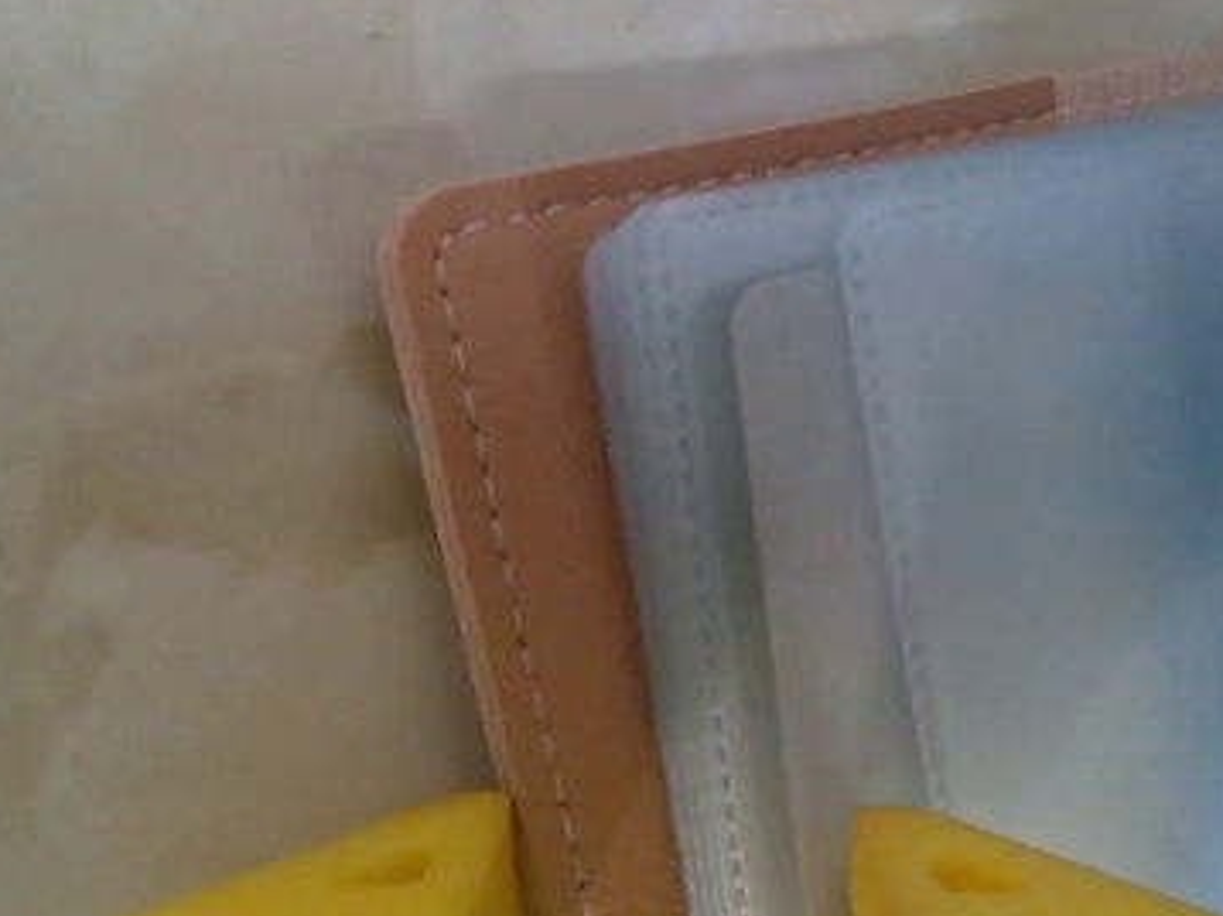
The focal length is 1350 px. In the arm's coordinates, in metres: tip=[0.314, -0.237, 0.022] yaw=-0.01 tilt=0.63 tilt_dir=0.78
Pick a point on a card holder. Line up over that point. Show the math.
Card holder: at (497, 473)
Where the gripper would land: (671, 862)
Gap right in the picture ≈ -0.013 m
Gap up in the picture ≈ 0.028 m
Picture right, in the arm's axes = (cos(yaw), sin(yaw)) = (cos(-0.01), sin(-0.01)) = (1.000, -0.010)
Picture up, in the arm's axes = (-sin(yaw), cos(yaw)) = (0.010, 1.000)
Move = gap right × picture right + gap up × picture up = -0.013 × (1.000, -0.010) + 0.028 × (0.010, 1.000) = (-0.013, 0.028) m
New position = tip + move = (0.314, -0.237) + (-0.013, 0.028) = (0.301, -0.209) m
Length of the move = √((-0.013)² + 0.028²) = 0.031 m
Lined up before moving (within 0.02 m)? 0.031 ≥ 0.02, so no
